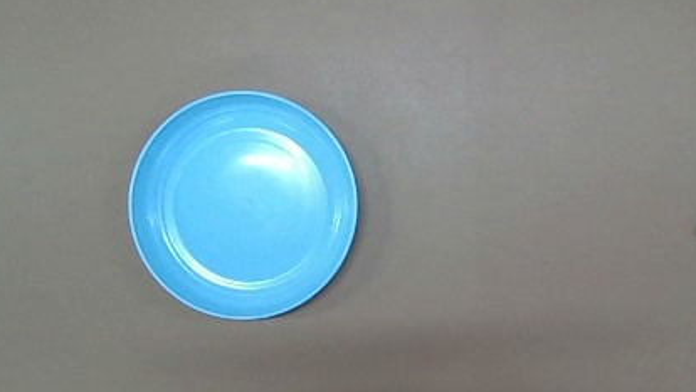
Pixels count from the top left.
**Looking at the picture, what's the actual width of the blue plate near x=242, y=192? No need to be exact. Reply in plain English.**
196 mm, roughly.

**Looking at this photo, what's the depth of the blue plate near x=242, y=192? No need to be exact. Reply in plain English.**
Maybe 577 mm.

